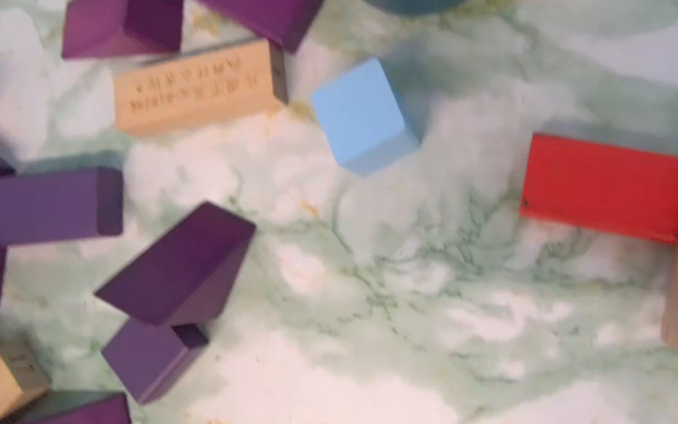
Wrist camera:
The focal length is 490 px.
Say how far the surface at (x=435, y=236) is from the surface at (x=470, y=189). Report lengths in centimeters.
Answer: Around 2.3 cm.
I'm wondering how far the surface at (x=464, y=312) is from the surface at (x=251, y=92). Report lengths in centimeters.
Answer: Around 12.4 cm.
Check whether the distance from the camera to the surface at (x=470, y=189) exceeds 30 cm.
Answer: No.
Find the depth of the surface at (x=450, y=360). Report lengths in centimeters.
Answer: Around 19.3 cm.
